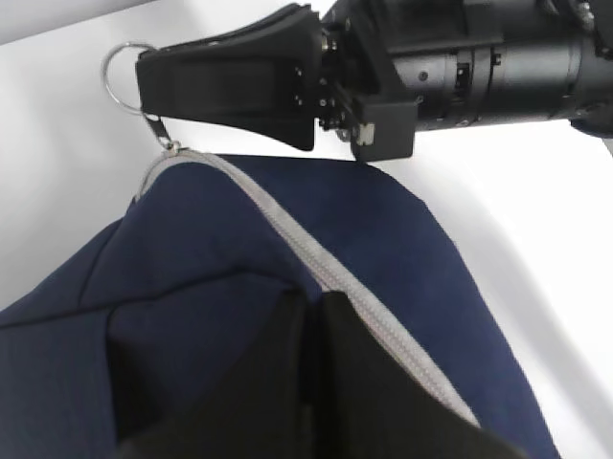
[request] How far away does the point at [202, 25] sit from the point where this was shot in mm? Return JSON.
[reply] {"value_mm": 412}
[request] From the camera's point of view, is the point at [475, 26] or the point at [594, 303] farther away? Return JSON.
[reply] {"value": "point at [594, 303]"}
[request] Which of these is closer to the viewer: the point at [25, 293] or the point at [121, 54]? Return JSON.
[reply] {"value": "point at [25, 293]"}
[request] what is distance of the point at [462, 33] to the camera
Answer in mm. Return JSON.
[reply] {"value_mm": 181}
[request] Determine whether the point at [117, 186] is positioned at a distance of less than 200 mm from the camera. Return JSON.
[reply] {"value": false}
